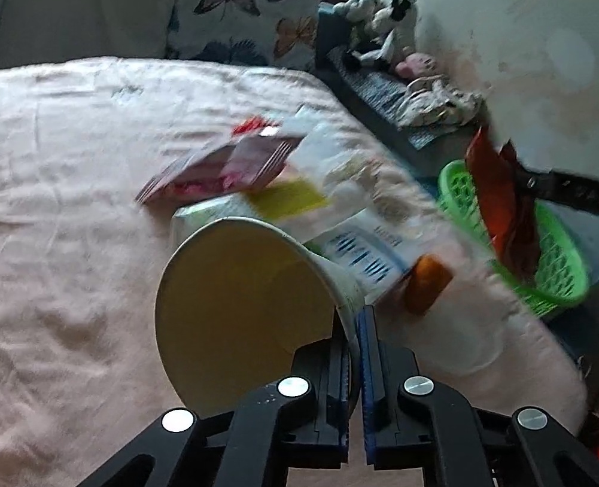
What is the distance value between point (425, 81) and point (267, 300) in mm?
1212

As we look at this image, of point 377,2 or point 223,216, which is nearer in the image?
point 223,216

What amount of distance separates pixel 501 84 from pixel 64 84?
47.81 inches

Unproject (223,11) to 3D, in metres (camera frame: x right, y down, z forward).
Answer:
(-0.265, -0.728, 0.986)

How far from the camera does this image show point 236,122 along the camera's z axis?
42.3cm

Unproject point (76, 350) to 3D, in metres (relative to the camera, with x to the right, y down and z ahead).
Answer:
(-0.134, 0.064, 0.184)

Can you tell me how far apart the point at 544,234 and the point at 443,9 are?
1.11 metres

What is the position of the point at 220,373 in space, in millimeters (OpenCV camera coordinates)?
(-34, 54, 145)

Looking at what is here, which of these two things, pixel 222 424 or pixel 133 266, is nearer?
pixel 222 424

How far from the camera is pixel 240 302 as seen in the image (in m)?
0.15

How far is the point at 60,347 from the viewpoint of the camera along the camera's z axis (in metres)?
0.18

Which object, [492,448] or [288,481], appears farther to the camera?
[288,481]

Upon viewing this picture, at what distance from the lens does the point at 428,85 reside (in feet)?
3.68

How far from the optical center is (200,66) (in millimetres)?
520

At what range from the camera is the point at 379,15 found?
3.966 ft

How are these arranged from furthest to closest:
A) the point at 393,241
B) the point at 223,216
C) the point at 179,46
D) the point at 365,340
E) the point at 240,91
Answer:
the point at 179,46, the point at 240,91, the point at 393,241, the point at 223,216, the point at 365,340

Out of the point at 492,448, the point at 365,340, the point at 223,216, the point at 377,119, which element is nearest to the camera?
the point at 492,448

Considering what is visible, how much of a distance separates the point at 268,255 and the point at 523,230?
0.19m

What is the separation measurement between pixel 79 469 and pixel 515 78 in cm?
132.9

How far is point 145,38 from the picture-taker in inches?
36.32

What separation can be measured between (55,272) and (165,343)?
140mm

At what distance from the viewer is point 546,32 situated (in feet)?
2.68

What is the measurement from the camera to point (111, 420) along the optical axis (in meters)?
0.16
